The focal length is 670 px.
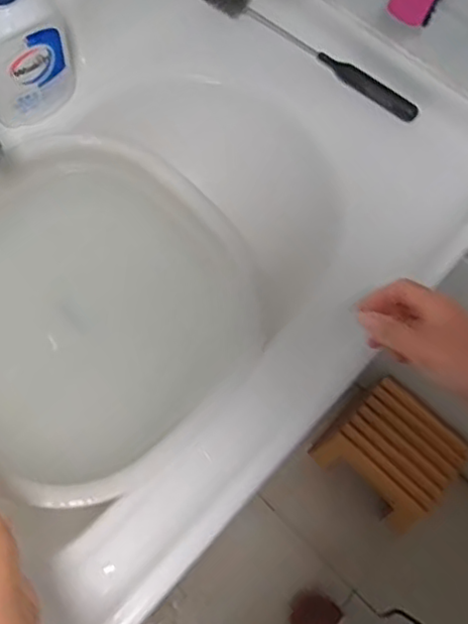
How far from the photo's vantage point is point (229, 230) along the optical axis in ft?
2.10

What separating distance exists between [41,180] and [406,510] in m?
0.84

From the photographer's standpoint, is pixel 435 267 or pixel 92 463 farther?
pixel 435 267

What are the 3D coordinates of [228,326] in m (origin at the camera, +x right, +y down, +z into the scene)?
(-0.006, 0.012, 0.629)

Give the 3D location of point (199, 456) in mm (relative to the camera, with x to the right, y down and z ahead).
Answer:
(-31, 123, 593)

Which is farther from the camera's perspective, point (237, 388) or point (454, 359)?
point (237, 388)

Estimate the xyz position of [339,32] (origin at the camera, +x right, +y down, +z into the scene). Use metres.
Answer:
(0.113, -0.298, 0.692)

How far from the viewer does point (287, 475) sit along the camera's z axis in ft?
4.11

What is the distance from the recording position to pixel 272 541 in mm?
1230

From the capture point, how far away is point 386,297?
0.49 meters

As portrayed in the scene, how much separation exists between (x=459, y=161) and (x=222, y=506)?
1.323ft

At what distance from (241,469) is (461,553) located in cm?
78.2

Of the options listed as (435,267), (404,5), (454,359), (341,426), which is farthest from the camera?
(341,426)

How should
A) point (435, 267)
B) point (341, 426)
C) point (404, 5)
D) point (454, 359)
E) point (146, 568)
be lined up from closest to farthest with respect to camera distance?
point (454, 359) < point (146, 568) < point (404, 5) < point (435, 267) < point (341, 426)

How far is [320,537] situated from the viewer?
123.3cm

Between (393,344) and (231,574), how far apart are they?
0.87m

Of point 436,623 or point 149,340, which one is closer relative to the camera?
point 149,340

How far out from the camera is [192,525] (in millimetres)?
564

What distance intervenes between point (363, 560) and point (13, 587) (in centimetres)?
93.4

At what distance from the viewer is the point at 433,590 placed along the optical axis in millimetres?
1209

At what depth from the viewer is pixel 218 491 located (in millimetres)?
577

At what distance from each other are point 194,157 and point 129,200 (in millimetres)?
108

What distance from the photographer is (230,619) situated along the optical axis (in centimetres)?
119.2
